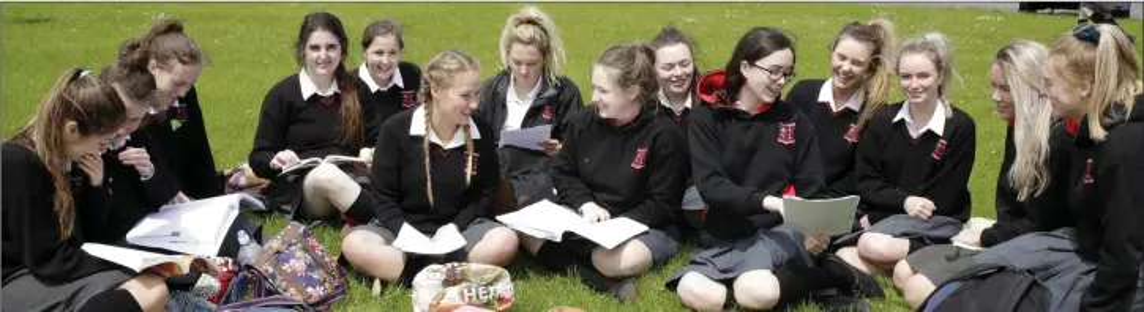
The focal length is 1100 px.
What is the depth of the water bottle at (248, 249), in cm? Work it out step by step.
Edges: (243, 229), (243, 264)
Real size ~ 15.6 cm
Size in the image = 264 - 229 = 35 px
Depth = focal length * real size / size in the image = 1100 * 15.6 / 35 = 490.3 cm
